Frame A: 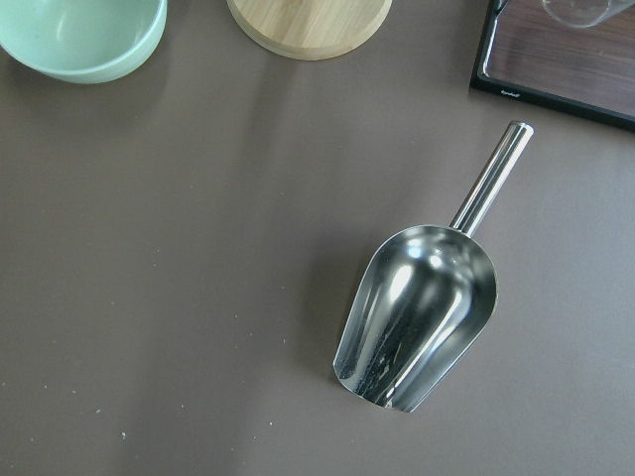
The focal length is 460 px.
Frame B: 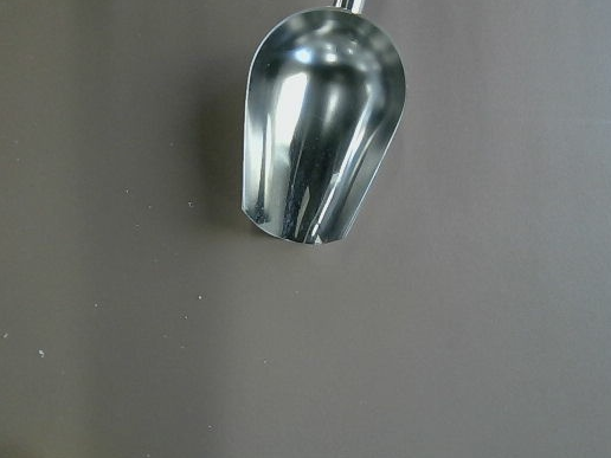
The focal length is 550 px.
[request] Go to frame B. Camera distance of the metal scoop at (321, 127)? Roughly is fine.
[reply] 0.34 m
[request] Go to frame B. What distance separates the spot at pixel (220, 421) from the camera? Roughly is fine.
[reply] 0.37 m
